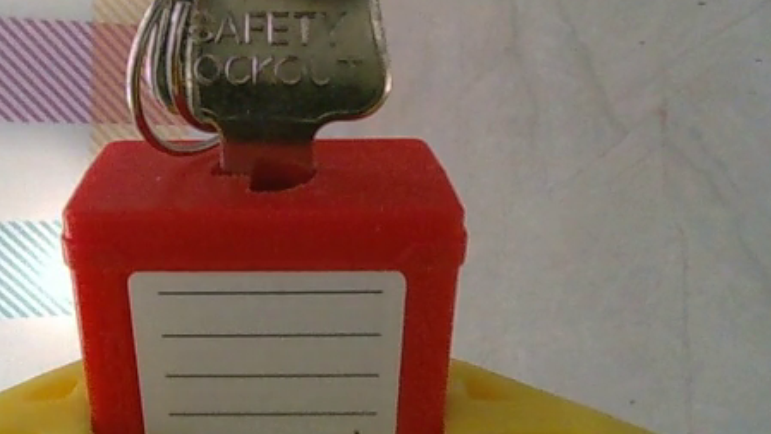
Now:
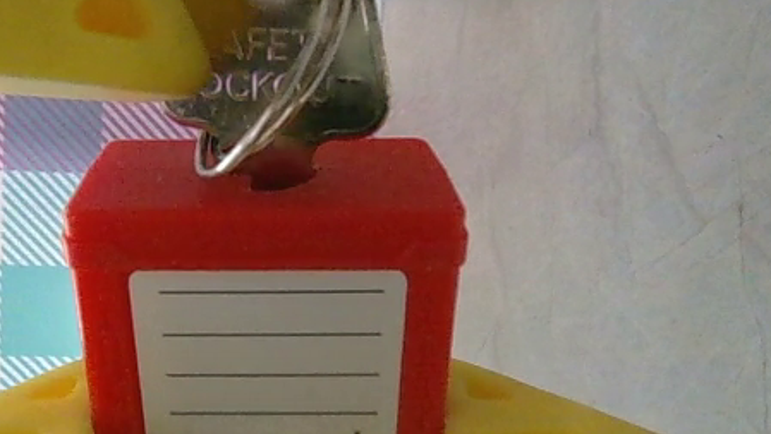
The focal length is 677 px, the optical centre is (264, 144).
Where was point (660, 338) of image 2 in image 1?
[578, 254]
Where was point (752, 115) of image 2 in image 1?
[677, 17]
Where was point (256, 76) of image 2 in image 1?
moved
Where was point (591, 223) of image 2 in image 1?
[507, 144]
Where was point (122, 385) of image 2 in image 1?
on the gripper
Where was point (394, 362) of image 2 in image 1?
moved
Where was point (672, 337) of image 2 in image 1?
[590, 252]
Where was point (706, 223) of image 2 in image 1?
[627, 133]
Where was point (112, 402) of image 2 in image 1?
on the gripper
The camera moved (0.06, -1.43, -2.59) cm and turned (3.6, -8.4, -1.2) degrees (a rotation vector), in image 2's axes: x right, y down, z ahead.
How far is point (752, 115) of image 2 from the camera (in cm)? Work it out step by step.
In image 1: (677, 17)
Lens distortion: small
With the camera's turn undone = (677, 17) rotated by (-3.6, 8.4, 1.2) degrees = (825, 60)
Shift in x = 825 − 752 = 73 px
Pixels from centre = 825 − 264 = 561 px
Depth = (focal length × move right − pixels from centre × move ahead) ÷ shift = (677 × 0.06 − 561 × (-2.59)) ÷ 73 = (40.62 − (-1452.99)) ÷ 73 = 1493.61 ÷ 73 = 20.5 cm
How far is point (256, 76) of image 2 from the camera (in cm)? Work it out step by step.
In image 1: it moved, so can't triangulate
Depth by eye ≈ 6.4 cm
